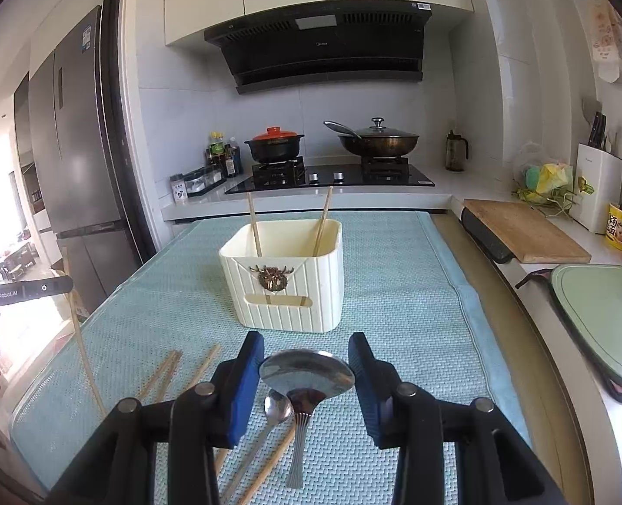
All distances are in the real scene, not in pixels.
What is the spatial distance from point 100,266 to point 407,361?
56.92 inches

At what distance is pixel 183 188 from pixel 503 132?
1.198 m

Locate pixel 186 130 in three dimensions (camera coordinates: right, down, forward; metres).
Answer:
(-0.567, -0.572, 1.047)

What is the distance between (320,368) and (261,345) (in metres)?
0.029

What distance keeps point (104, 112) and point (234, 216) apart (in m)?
0.691

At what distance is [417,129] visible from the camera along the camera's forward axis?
1151mm

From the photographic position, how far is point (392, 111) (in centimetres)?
113.7

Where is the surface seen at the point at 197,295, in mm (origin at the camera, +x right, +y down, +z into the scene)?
(-222, 83, 488)

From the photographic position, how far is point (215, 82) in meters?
1.177

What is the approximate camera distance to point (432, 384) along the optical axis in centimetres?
26.9

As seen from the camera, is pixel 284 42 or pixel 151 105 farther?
pixel 284 42

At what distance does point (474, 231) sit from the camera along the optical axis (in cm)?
55.0

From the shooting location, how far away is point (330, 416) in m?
0.253

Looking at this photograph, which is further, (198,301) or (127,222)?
(127,222)

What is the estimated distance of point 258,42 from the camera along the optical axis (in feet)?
2.913

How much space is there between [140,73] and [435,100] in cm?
130.6

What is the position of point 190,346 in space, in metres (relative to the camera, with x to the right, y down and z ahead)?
(-0.186, 0.144, 0.364)

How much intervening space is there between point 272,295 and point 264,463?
0.214 metres

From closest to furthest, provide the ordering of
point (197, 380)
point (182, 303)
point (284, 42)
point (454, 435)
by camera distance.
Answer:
point (454, 435), point (197, 380), point (182, 303), point (284, 42)

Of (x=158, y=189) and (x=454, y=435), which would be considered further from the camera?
(x=158, y=189)

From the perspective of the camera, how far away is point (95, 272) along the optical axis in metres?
1.106

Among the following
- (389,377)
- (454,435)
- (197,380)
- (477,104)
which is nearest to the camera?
(454,435)

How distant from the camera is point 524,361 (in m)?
0.262
